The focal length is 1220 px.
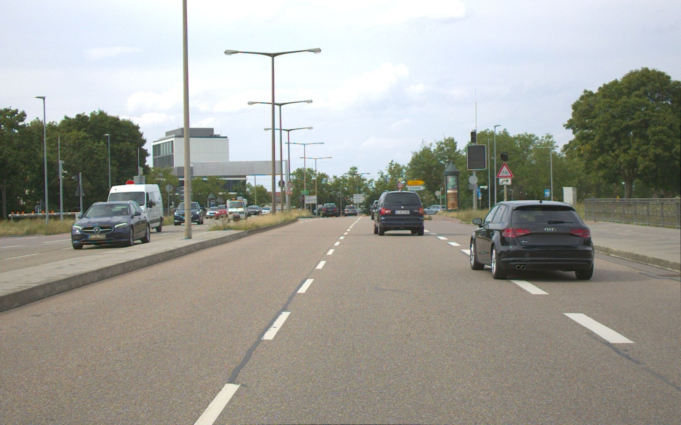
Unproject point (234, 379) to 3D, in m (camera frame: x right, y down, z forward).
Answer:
(-0.84, 1.38, 9.83)

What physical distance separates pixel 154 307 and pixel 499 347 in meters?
5.74

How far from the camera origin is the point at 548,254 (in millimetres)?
20224

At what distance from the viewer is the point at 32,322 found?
13.9m

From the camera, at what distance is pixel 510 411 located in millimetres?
8406

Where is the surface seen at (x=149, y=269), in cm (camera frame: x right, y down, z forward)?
(-376, 121, 2424)

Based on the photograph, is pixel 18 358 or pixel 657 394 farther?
pixel 18 358

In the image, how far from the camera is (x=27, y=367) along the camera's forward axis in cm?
1042

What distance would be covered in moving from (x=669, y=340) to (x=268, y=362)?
4568 mm

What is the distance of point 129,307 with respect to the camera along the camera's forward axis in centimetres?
1607

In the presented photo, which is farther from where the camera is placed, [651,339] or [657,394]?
[651,339]

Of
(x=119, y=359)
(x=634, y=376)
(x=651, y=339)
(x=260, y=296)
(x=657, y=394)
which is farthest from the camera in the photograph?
(x=260, y=296)

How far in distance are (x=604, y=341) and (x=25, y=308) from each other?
297 inches

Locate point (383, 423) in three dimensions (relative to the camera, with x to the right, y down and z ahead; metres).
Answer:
(0.30, 1.40, 7.93)

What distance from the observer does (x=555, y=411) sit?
27.8 ft

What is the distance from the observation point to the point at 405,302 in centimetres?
1705

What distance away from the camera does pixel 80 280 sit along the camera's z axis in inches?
732

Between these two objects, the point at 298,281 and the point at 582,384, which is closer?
the point at 582,384

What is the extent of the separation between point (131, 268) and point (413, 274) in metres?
5.33

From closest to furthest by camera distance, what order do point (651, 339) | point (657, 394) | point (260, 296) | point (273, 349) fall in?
1. point (657, 394)
2. point (273, 349)
3. point (651, 339)
4. point (260, 296)

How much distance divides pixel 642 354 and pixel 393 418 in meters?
4.20

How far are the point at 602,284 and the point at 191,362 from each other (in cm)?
1148

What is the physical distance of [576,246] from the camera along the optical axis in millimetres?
20499
